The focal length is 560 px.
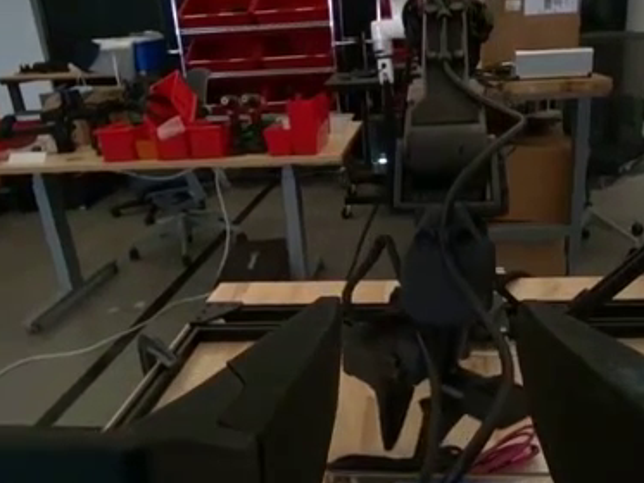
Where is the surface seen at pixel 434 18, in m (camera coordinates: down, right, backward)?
(-0.207, 0.104, -0.504)

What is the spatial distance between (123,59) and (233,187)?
1234 mm

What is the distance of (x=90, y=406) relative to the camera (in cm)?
224.7

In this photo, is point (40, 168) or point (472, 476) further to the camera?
point (40, 168)

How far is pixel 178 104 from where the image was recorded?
93.05 inches

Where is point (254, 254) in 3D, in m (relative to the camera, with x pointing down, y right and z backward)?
(0.071, -0.364, -3.194)

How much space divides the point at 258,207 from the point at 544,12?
237.4 cm

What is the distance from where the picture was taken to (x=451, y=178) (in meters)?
0.41

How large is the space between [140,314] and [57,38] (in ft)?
10.79

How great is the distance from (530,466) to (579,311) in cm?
26.3

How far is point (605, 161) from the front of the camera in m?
2.67

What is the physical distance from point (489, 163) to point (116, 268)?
11.093ft

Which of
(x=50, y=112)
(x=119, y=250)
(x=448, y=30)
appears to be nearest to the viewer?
(x=448, y=30)

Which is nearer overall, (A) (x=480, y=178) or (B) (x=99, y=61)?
(A) (x=480, y=178)

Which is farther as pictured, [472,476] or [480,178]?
[472,476]

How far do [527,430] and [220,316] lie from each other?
0.47 meters

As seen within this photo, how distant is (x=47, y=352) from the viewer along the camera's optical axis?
266.3 centimetres

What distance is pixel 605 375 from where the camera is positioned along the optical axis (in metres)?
0.07

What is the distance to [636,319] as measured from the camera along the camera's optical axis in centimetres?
70.2

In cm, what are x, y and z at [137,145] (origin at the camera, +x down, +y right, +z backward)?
(-39.0, -73.8, -235.7)

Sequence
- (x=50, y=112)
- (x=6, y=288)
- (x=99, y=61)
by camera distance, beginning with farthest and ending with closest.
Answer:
(x=99, y=61) → (x=6, y=288) → (x=50, y=112)

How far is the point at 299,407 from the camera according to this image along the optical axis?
0.07 m

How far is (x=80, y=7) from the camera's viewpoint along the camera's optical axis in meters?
4.93
